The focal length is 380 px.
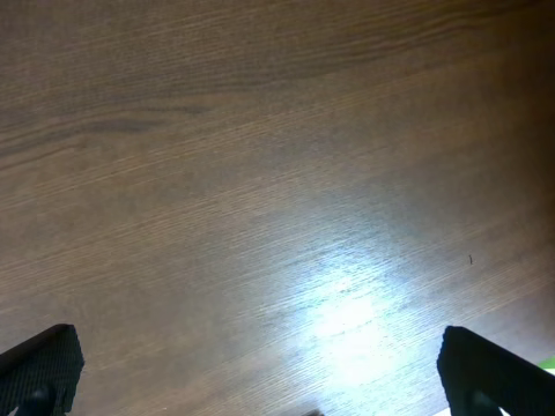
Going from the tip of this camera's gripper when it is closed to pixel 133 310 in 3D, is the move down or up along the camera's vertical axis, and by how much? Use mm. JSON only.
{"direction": "down", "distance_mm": 53}

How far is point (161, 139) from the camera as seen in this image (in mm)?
299

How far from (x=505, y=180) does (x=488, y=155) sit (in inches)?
1.47

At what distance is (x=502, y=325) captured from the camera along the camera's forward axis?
0.439m

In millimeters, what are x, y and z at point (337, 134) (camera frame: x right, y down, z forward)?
(54, -67, 344)

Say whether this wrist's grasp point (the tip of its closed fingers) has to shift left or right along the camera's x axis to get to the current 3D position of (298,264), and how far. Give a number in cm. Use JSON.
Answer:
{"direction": "right", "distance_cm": 2.5}

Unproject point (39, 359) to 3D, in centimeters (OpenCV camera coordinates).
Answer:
(-5.0, 3.2, 7.5)

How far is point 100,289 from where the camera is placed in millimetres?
303

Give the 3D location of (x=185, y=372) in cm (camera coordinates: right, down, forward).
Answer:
(-8.3, 14.9, 33.5)

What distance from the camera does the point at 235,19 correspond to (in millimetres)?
303

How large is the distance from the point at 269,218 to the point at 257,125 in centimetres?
8.3

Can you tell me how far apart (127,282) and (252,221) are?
118mm

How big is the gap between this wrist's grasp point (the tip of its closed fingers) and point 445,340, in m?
0.048

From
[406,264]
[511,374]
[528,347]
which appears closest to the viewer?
[511,374]

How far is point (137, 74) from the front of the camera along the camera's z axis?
0.287 metres

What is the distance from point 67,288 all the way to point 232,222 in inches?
5.73

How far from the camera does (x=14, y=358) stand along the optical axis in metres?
0.070

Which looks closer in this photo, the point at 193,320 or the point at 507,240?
the point at 193,320

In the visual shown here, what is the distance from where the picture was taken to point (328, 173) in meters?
0.347

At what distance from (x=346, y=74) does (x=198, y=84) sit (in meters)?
0.132

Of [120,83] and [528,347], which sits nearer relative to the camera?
[120,83]

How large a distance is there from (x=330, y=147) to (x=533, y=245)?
27.6 centimetres

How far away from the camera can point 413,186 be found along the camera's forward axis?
37.6cm

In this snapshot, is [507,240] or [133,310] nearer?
[133,310]

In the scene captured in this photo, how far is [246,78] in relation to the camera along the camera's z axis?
1.025ft

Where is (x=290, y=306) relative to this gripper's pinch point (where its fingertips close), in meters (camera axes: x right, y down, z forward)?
(0.018, 0.059, 0.261)

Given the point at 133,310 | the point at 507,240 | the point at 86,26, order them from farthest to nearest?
the point at 507,240 → the point at 133,310 → the point at 86,26
